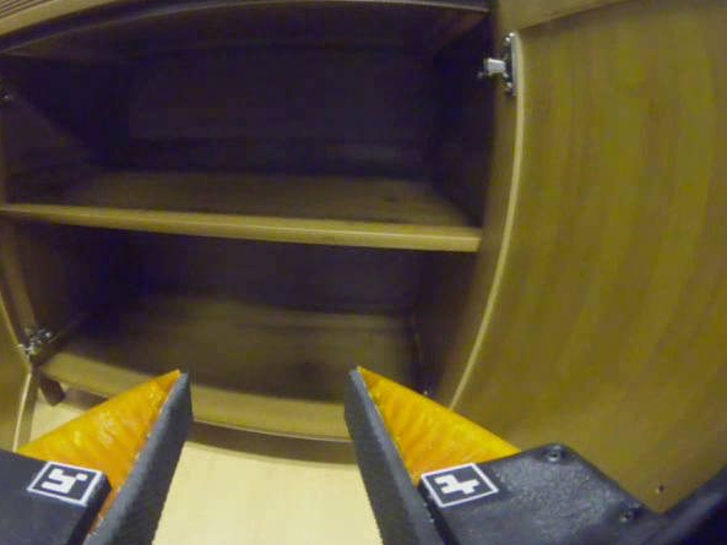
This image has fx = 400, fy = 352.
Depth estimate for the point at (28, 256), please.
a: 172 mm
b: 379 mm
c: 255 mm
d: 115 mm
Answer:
b
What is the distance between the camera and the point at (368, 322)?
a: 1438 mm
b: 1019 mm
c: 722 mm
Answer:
c
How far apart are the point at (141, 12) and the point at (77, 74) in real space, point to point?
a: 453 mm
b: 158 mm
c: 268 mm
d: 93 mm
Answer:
c
